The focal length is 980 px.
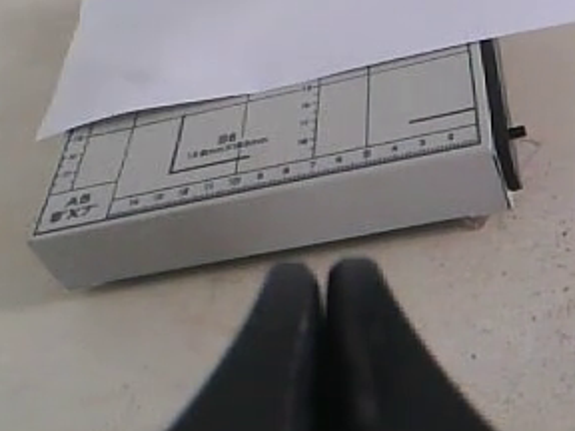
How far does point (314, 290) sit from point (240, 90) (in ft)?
0.948

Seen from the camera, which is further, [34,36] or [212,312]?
[34,36]

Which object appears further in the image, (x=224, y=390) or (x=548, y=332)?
(x=548, y=332)

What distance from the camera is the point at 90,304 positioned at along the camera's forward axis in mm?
402

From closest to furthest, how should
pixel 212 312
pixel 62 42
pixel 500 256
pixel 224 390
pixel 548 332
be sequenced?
pixel 224 390, pixel 548 332, pixel 500 256, pixel 212 312, pixel 62 42

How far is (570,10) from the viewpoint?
1.142ft

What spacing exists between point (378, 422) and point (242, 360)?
1.6 centimetres

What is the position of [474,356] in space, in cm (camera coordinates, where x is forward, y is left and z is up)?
(32.1, -5.9, -4.4)

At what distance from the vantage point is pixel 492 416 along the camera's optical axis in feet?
1.003

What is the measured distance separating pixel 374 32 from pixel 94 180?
4.90 inches

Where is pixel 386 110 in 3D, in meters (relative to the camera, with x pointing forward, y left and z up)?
(0.354, -0.036, 0.038)

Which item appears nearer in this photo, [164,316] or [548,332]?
[548,332]

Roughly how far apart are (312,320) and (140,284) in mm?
304

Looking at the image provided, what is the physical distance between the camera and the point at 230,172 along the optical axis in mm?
364

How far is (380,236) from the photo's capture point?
1.212 ft

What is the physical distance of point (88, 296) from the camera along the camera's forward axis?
0.407 meters

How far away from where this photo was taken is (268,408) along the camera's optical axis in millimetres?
86

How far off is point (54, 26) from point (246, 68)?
21.8cm

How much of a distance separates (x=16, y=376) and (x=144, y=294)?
5.5 centimetres

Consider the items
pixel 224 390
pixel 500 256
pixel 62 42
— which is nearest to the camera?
pixel 224 390

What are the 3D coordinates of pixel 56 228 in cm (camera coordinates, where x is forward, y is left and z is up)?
(37.9, 8.6, -0.4)

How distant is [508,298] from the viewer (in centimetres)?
33.1

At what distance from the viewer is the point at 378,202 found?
0.349m
